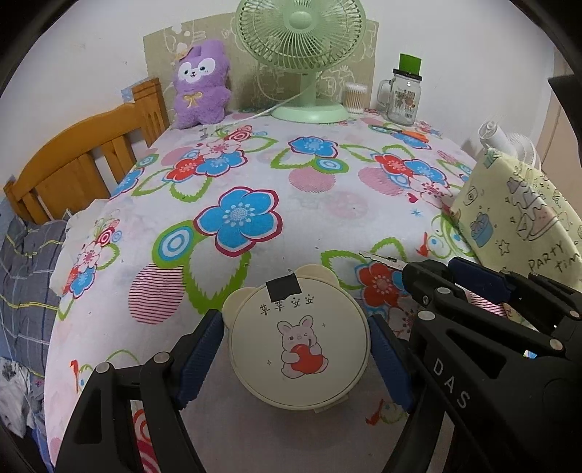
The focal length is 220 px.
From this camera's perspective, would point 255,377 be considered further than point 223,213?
No

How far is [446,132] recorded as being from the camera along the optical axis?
57.8 cm

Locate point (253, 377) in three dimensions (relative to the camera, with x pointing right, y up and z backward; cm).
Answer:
(-2.0, -6.0, -9.6)

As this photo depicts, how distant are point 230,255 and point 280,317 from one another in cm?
8.5

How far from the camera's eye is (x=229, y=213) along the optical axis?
0.21 m

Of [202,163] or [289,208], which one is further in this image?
[202,163]

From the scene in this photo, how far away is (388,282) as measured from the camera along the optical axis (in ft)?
0.53

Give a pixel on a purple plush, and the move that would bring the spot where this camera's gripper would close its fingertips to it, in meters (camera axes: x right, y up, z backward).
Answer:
(200, 84), offset (-0.197, 0.394, -0.210)

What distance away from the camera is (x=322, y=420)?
103 mm

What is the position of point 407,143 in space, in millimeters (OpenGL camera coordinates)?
(217, 212, -350)

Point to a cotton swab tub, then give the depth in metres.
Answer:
(355,96), 0.430 metres

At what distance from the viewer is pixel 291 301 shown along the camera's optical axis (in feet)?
0.39

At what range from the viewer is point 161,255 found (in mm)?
179

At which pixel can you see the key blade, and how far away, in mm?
(382, 259), 177 mm

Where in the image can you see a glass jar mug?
(402, 96)

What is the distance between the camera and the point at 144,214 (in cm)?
21.7

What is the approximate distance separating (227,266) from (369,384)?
13.4 cm

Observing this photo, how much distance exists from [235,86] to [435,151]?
490mm

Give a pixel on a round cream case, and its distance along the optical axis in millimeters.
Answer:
(297,349), 104 millimeters

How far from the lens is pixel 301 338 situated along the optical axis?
0.351 ft

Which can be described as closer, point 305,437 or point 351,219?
point 305,437

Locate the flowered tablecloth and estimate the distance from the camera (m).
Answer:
[254,174], 0.258 m

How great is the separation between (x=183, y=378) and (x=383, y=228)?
7.78 inches
